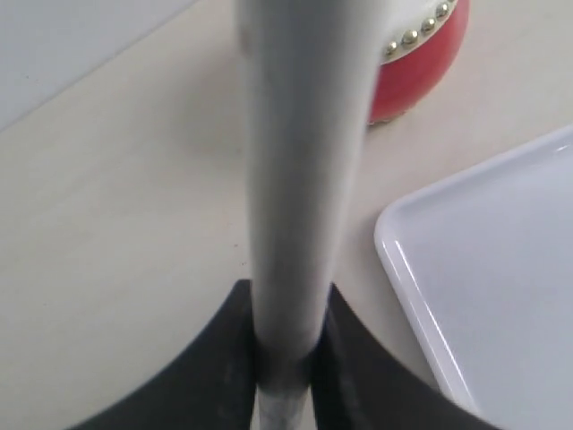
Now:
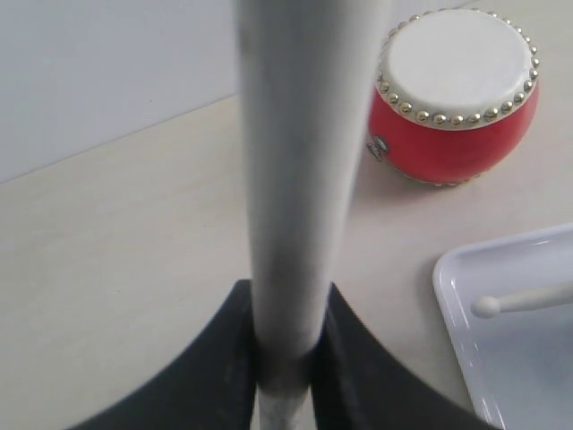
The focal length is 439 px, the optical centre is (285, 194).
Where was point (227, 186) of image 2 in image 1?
[136, 164]
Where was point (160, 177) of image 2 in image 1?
[59, 165]
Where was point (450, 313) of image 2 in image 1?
[397, 275]
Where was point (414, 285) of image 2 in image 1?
[357, 246]
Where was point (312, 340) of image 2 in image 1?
moved
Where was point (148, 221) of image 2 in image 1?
[54, 220]
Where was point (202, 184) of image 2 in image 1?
[108, 166]
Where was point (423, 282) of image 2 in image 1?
[366, 242]
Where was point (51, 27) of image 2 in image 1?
out of view
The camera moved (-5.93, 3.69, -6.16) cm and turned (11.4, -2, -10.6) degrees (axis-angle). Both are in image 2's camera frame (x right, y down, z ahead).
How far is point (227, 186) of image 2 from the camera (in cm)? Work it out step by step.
Match in image 1: (136, 164)
Lens distortion: small
Corrected for the turn = (136, 164) rotated by (-11.4, 2, 10.6) degrees = (153, 226)
Parallax in x = 153 - 227 = -74 px
Pixels from centre = 153 - 285 = -132 px
Depth = (focal length * move right - pixels from centre * move ahead) / parallax = (439 * (-5.93) - (-132) * (-6.16)) / (-74) = (-2603.27 - 813.12) / (-74) = -3416.39 / (-74) = 46.2 cm
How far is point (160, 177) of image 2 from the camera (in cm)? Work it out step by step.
Match in image 1: (59, 165)
Lens distortion: small
Corrected for the turn = (59, 165) rotated by (-11.4, 2, 10.6) degrees = (80, 213)
Parallax in x = 80 - 160 = -80 px
Pixels from centre = 80 - 285 = -205 px
Depth = (focal length * move right - pixels from centre * move ahead) / parallax = (439 * (-5.93) - (-205) * (-6.16)) / (-80) = (-2603.27 - 1262.8) / (-80) = -3866.07 / (-80) = 48.3 cm
